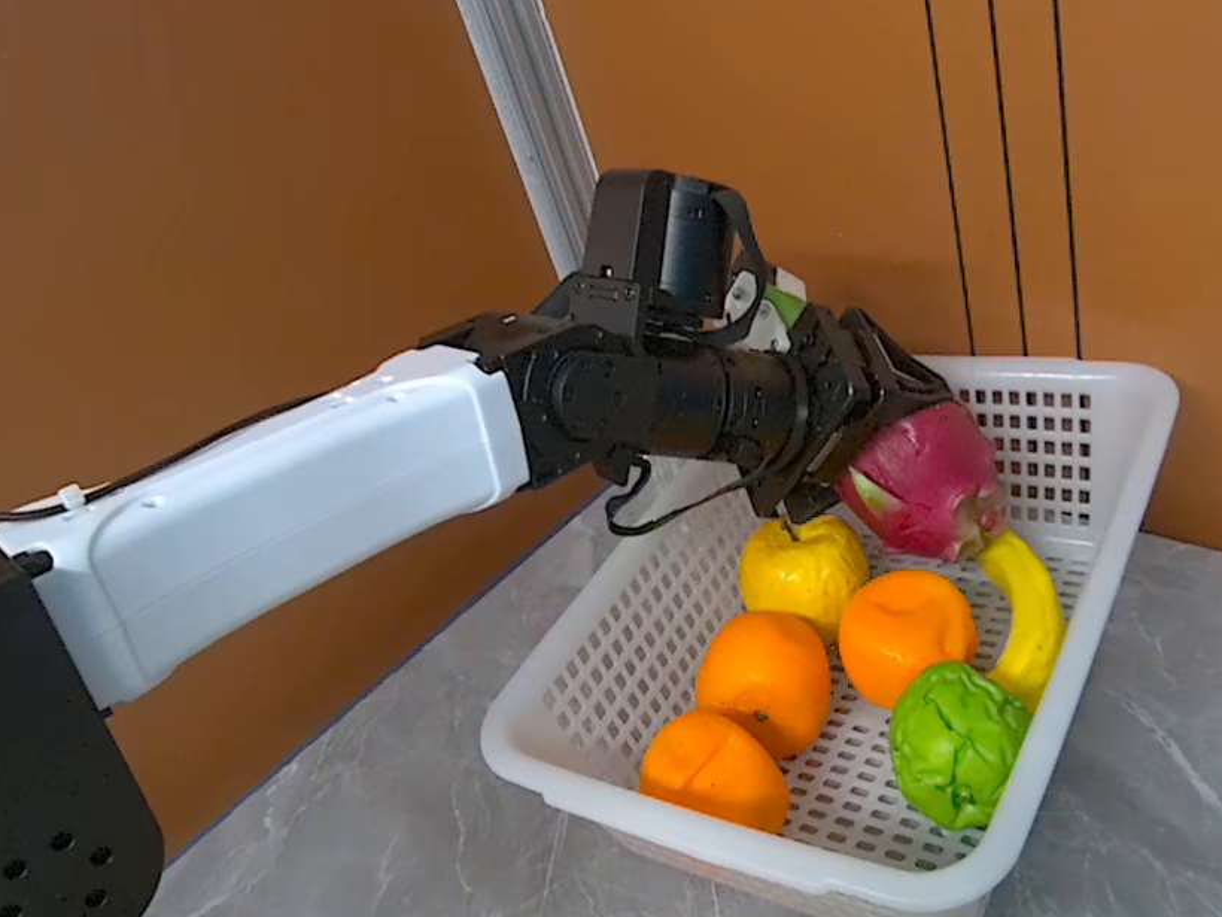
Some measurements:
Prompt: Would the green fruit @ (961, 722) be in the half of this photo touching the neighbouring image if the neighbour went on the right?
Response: Yes.

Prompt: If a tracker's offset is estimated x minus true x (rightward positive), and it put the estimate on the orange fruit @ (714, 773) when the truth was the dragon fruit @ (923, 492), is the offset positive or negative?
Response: Negative.

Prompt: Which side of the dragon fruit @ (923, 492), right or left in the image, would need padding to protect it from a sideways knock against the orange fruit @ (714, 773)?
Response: Left.

